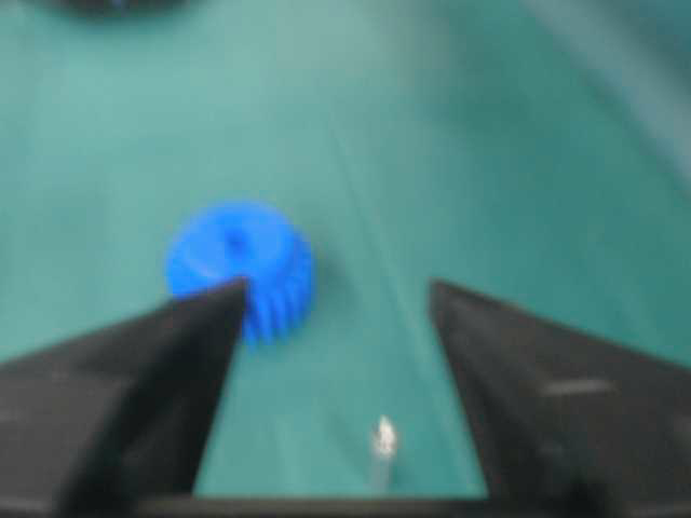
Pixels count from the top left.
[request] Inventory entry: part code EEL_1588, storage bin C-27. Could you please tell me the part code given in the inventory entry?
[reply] EEL_1588
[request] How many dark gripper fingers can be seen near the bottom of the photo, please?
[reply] There are two dark gripper fingers.
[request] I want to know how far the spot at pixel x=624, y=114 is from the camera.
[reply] Depth: 515mm.
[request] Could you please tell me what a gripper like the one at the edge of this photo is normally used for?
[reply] It is normally used for grasping and holding objects.
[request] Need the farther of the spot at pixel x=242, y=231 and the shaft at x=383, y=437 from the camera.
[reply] The spot at pixel x=242, y=231 is further away.
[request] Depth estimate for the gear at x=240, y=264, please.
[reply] 356mm.
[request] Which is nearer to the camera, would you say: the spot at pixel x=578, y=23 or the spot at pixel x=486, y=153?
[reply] The spot at pixel x=486, y=153.
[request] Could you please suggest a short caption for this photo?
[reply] Blue gear on a green surface
